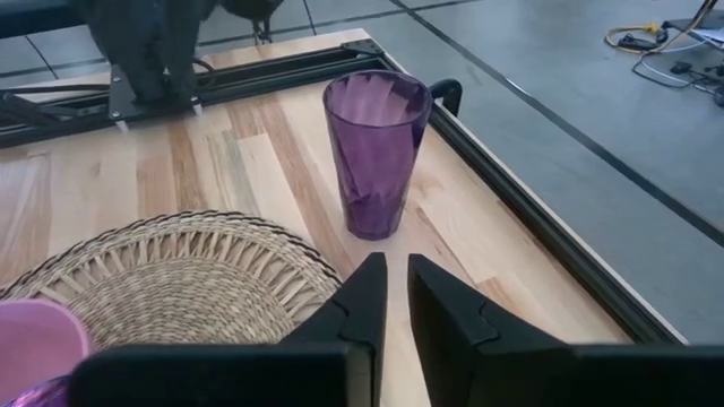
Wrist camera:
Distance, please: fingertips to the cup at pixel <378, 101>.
25.0 cm
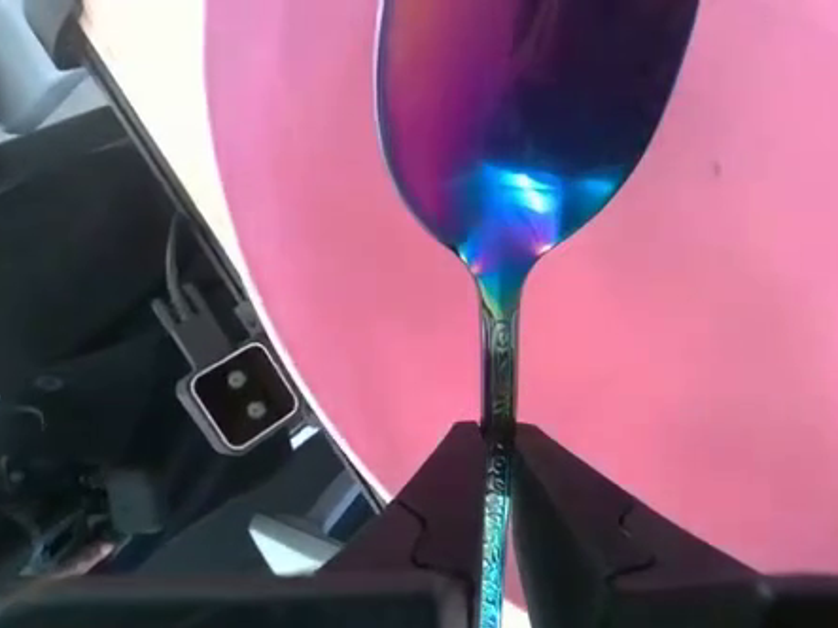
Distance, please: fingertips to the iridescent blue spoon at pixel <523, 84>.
6.0 cm
